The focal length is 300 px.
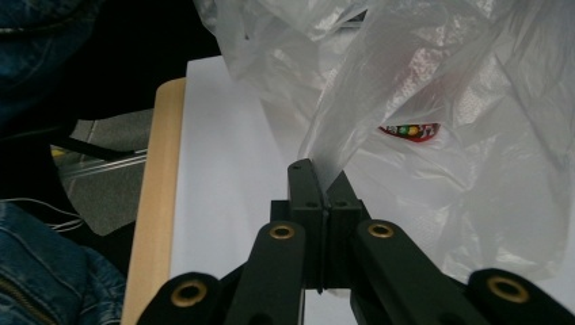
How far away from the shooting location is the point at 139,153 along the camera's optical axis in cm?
133.5

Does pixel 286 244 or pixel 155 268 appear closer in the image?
pixel 286 244

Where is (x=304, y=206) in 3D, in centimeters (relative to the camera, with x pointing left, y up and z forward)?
(-0.5, -1.2, 8.2)

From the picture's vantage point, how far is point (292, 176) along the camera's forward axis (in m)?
0.104

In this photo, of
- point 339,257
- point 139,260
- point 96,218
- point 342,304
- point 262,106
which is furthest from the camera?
point 96,218

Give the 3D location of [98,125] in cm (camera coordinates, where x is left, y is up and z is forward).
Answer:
(98.0, 19.3, 152.3)

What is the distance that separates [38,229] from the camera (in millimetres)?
260

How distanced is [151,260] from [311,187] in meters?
0.208

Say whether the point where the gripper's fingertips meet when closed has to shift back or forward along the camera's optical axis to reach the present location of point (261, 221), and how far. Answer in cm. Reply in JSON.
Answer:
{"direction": "forward", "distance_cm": 13.4}

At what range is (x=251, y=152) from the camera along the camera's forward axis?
30.3 cm

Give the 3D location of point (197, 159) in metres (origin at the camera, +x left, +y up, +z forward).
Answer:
(0.093, 0.003, 0.307)

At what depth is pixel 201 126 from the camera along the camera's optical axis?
0.343m

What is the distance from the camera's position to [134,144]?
4.549ft

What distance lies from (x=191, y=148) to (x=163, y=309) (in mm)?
281

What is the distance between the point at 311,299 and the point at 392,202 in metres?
0.103

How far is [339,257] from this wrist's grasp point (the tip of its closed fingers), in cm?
3.7

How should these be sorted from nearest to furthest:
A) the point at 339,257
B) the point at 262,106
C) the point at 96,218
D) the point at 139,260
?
the point at 339,257 → the point at 139,260 → the point at 262,106 → the point at 96,218

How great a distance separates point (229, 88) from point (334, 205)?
339 mm

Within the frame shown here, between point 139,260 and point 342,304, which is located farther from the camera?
point 139,260

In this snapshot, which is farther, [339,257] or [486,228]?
[486,228]

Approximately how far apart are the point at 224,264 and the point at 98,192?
1.245 metres

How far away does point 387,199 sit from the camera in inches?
9.68

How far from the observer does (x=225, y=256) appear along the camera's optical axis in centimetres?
22.8

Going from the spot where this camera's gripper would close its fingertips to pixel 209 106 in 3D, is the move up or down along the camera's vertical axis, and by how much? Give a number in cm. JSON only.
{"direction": "up", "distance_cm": 7.7}

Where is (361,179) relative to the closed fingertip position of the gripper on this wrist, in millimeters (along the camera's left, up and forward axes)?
(-57, -9, 149)

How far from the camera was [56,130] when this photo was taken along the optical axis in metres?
0.345

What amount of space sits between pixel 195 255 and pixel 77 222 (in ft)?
0.732
